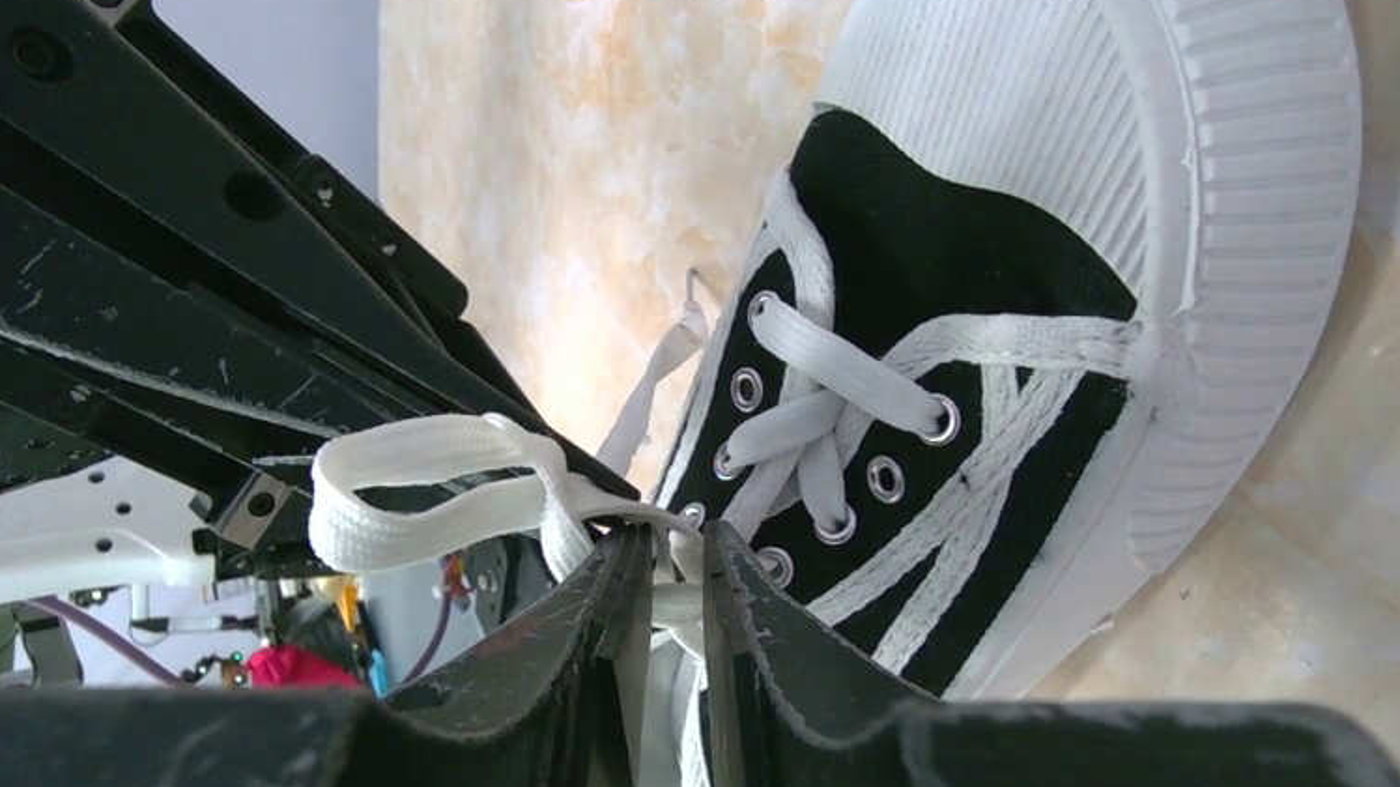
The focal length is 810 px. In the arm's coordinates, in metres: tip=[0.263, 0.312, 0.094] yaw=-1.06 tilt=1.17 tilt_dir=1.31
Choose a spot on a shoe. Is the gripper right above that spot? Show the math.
Shoe: at (1014, 341)
Spot straight below the gripper: (664, 537)
Gap right in the image: about 0.049 m
Gap up in the image: about 0.038 m
Image right, in the arm's axes = (cos(yaw), sin(yaw)) = (cos(-1.06), sin(-1.06)) = (0.489, -0.872)
Image up, in the arm's axes = (-sin(yaw), cos(yaw)) = (0.872, 0.489)
Move = gap right * image right + gap up * image up = 0.049 * (0.489, -0.872) + 0.038 * (0.872, 0.489) = (0.057, -0.024) m
New position = tip + move = (0.263, 0.312) + (0.057, -0.024) = (0.320, 0.288) m
Distance to move = sqrt(0.057^2 + (-0.024)^2) = 0.062 m
Lined up (within 0.02 m)? 0.062 >= 0.02, so no
